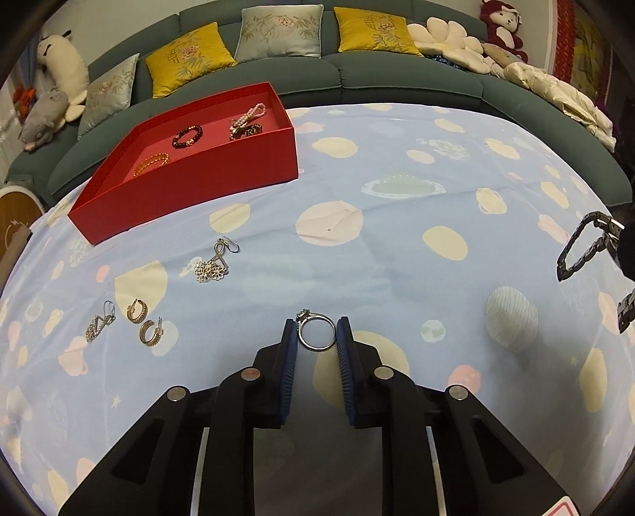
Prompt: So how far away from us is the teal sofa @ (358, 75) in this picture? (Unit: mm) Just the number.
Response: 671

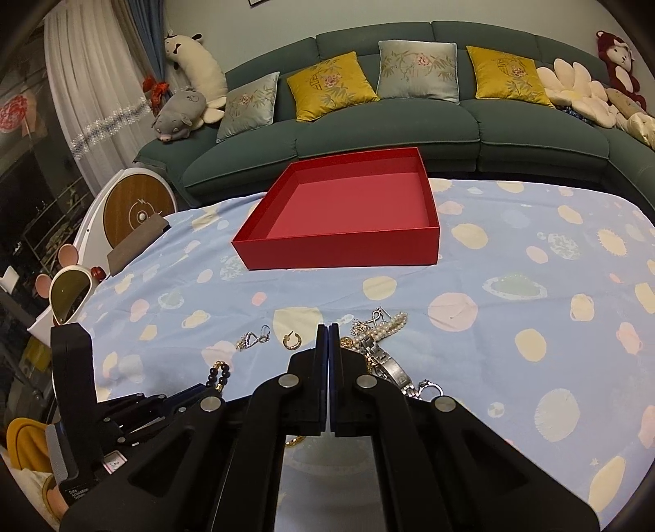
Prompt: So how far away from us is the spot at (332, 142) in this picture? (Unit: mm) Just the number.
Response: 864

